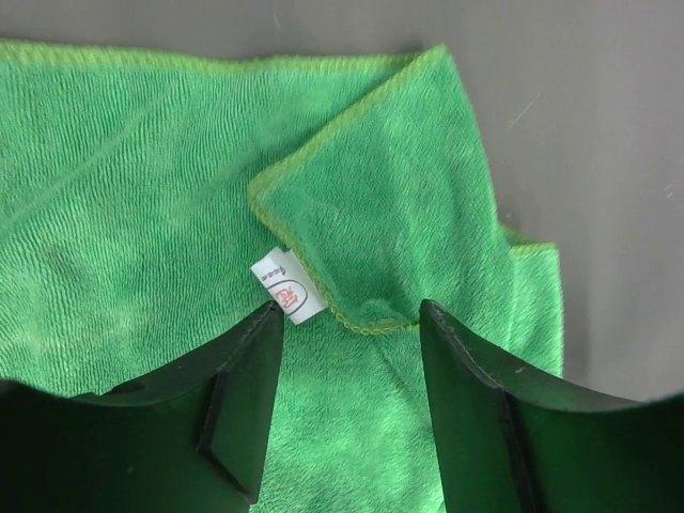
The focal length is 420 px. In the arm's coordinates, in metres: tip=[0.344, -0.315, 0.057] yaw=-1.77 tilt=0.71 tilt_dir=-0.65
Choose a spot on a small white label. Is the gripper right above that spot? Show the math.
Small white label: pixel (279, 271)
Going straight down, the gripper lands at: (341, 301)
Offset right in the image ~ -0.022 m
Offset up in the image ~ 0.012 m
Image right, in the arm's axes = (cos(yaw), sin(yaw)) = (cos(-1.77), sin(-1.77)) = (-0.198, -0.980)
Image up, in the arm's axes = (-sin(yaw), cos(yaw)) = (0.980, -0.198)
Move = offset right * image right + offset up * image up = -0.022 * (-0.198, -0.980) + 0.012 * (0.980, -0.198) = (0.016, 0.019) m
Goal = tip + move = (0.344, -0.315) + (0.016, 0.019) = (0.360, -0.296) m
Length of the move = sqrt(0.016**2 + 0.019**2) = 0.025 m
Lined up (within 0.02 m)? 0.025 >= 0.02, so no
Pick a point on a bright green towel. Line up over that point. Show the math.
Bright green towel: pixel (157, 170)
Going straight down, the gripper lands at: (341, 301)
Offset right in the image ~ -0.061 m
Offset up in the image ~ 0.050 m
Image right, in the arm's axes = (cos(yaw), sin(yaw)) = (cos(-1.77), sin(-1.77)) = (-0.198, -0.980)
Image up, in the arm's axes = (-sin(yaw), cos(yaw)) = (0.980, -0.198)
Move = offset right * image right + offset up * image up = -0.061 * (-0.198, -0.980) + 0.050 * (0.980, -0.198) = (0.061, 0.050) m
Goal = tip + move = (0.344, -0.315) + (0.061, 0.050) = (0.405, -0.265) m
Length of the move = sqrt(0.061**2 + 0.050**2) = 0.079 m
Lined up before moving (within 0.02 m)? 0.079 >= 0.02, so no
